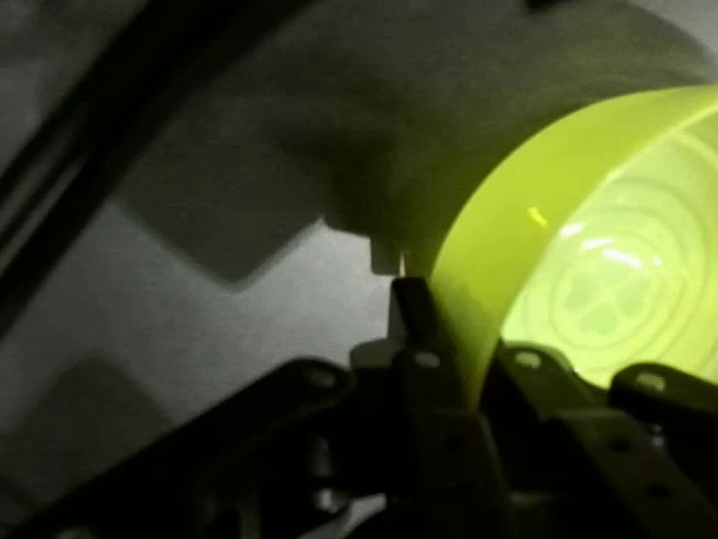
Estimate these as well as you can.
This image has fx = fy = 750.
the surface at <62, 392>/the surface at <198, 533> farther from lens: the surface at <62, 392>
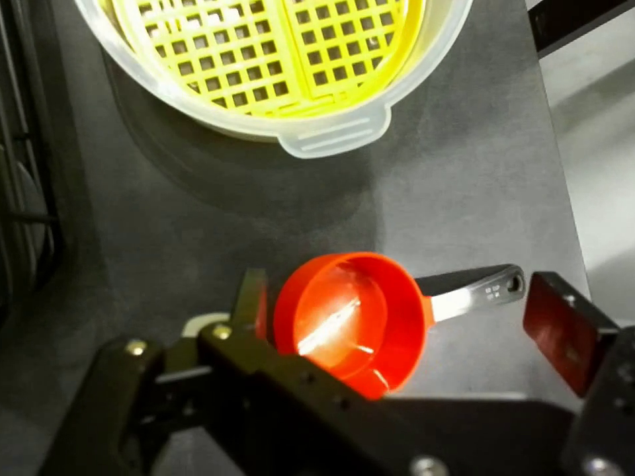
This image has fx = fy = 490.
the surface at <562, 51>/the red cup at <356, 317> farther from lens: the surface at <562, 51>
